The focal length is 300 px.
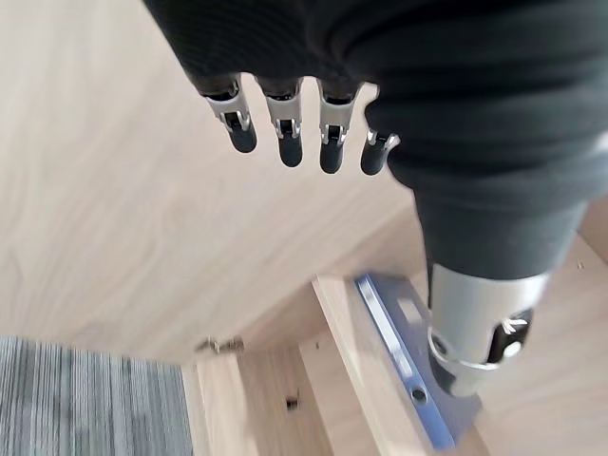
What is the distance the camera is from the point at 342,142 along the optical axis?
0.175 metres

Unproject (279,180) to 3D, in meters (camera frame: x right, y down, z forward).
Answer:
(-0.038, -0.079, 0.366)

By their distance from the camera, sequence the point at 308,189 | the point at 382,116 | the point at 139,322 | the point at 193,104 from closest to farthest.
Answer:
the point at 382,116 < the point at 193,104 < the point at 308,189 < the point at 139,322

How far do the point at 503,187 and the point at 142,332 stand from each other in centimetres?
63.8

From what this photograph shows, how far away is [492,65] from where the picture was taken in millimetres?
46

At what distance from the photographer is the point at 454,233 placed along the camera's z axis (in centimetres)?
6.5

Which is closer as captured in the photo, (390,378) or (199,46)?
(199,46)

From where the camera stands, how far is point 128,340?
57.5 cm

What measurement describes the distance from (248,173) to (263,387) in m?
0.578

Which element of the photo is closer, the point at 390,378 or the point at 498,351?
the point at 498,351

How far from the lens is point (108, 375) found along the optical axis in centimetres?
60.3

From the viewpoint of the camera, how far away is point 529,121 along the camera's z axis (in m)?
0.048

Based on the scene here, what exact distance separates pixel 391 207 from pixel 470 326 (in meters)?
0.373

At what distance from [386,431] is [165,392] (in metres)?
0.496

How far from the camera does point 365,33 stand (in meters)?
0.055

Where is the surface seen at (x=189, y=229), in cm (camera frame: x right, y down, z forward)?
(-16.1, -2.1, 39.6)

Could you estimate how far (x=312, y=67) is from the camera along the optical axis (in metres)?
0.079

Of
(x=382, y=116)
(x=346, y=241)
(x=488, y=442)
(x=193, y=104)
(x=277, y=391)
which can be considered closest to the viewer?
(x=382, y=116)

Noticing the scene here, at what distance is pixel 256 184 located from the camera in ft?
1.191

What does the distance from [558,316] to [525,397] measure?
17.4 cm

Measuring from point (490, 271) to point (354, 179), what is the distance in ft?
1.084

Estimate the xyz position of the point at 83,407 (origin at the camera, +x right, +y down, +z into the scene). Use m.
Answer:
(-0.416, 0.296, 0.545)
